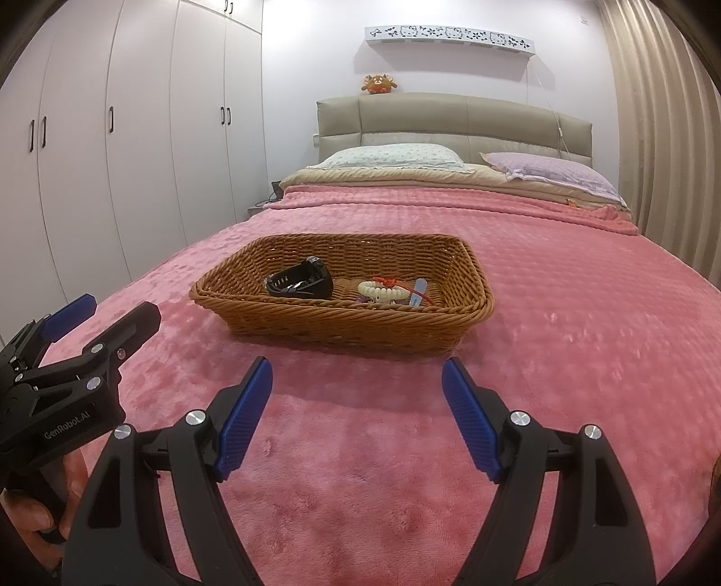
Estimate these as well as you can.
Give me the depth of the surface at 495,120. Use a full sentence.
=> The camera sees the surface at 495,120 at a depth of 131.1 cm.
How far is it from the surface at 350,424 over to the surface at 503,461? Use a full sentence.
=> The direct distance between the surface at 350,424 and the surface at 503,461 works out to 13.9 cm.
Quick one: depth of the surface at 229,172? Use a full sentence.
=> From the lens, the surface at 229,172 is about 154.3 cm away.
What is the distance between the camera and the surface at 238,255? Use a full sentence.
=> The camera is separated from the surface at 238,255 by 32.5 cm.
What's the depth of the surface at 350,424 in this frame? Use a full sentence.
=> From the viewpoint of this photo, the surface at 350,424 is 17.8 cm away.
From where the camera is, is the surface at 503,461 the more distant one compared to the surface at 201,154?
=> No
Where along the depth axis is the surface at 383,369, counting from the camera? Use a full sentence.
=> The range from the camera to the surface at 383,369 is 22.7 cm.
